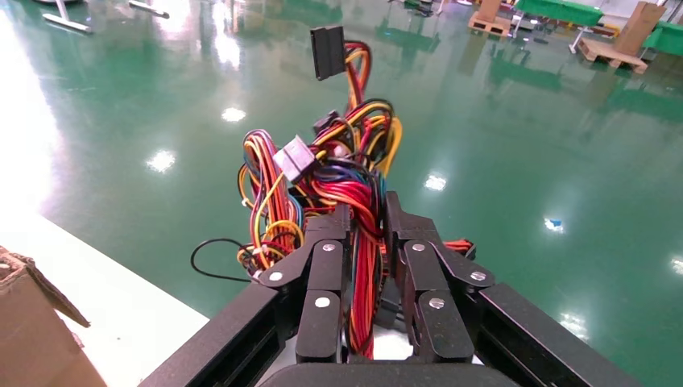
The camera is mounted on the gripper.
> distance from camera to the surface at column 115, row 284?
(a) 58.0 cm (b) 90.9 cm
a
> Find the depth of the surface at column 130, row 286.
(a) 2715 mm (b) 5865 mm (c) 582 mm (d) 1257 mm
c
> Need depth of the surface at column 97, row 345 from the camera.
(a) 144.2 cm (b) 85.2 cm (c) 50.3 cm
c
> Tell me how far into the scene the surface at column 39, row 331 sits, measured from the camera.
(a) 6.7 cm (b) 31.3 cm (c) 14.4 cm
b
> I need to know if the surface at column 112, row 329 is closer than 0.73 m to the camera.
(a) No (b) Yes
b
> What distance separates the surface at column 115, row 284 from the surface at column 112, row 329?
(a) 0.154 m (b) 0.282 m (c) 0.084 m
c
